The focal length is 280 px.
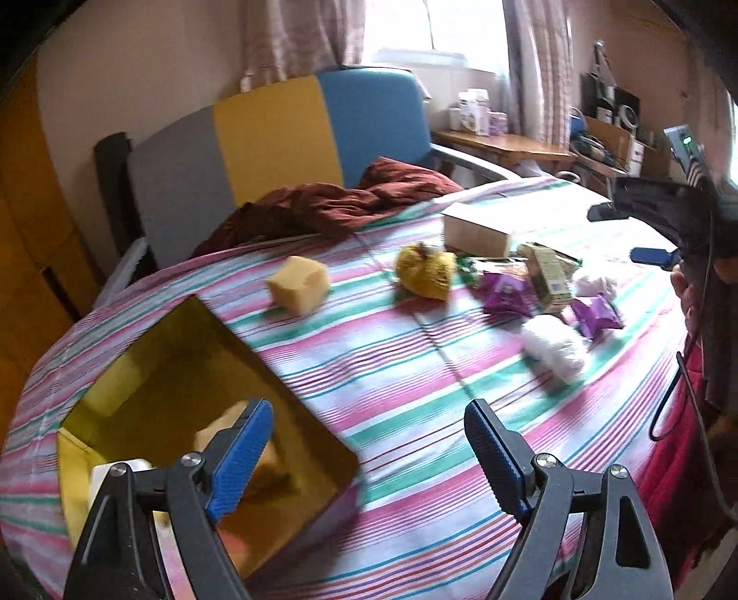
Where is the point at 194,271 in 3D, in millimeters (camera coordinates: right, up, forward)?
(-308, 92, 432)

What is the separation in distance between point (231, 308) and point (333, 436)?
25.7cm

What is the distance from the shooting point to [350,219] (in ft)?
1.269

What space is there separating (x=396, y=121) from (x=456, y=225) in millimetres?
771

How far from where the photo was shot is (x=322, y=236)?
439mm

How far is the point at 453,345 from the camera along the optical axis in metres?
0.256

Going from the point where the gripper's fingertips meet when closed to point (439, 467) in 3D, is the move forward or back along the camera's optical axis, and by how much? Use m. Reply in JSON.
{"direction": "forward", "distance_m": 0.047}

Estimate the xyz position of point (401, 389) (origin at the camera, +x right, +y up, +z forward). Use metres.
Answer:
(0.028, -0.055, 0.229)

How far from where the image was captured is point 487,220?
1.116 feet

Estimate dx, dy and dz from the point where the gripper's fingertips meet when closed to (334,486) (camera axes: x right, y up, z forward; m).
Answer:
(-0.024, -0.083, 0.049)

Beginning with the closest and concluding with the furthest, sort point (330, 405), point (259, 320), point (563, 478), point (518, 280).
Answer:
point (563, 478) < point (330, 405) < point (518, 280) < point (259, 320)

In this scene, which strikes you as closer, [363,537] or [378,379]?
[363,537]

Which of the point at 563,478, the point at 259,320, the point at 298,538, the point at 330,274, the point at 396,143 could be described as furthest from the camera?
the point at 396,143

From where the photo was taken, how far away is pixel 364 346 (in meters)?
0.267

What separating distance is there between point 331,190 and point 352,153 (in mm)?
584

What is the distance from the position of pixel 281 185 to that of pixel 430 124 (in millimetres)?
858

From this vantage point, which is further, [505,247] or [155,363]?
[505,247]

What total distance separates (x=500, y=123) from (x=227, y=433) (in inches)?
64.13

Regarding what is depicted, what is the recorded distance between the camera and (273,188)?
2.764ft

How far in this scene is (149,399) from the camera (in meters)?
0.249

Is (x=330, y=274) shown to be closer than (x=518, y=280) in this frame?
No

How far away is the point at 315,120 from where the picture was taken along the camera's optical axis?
767 millimetres

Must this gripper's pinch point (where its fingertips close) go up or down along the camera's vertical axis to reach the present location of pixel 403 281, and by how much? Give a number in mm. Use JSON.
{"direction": "up", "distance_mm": 79}

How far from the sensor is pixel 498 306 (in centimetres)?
26.7

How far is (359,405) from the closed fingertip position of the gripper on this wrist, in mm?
99

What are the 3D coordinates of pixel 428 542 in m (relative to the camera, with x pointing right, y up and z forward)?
(0.040, -0.142, 0.140)

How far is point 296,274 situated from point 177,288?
0.871ft
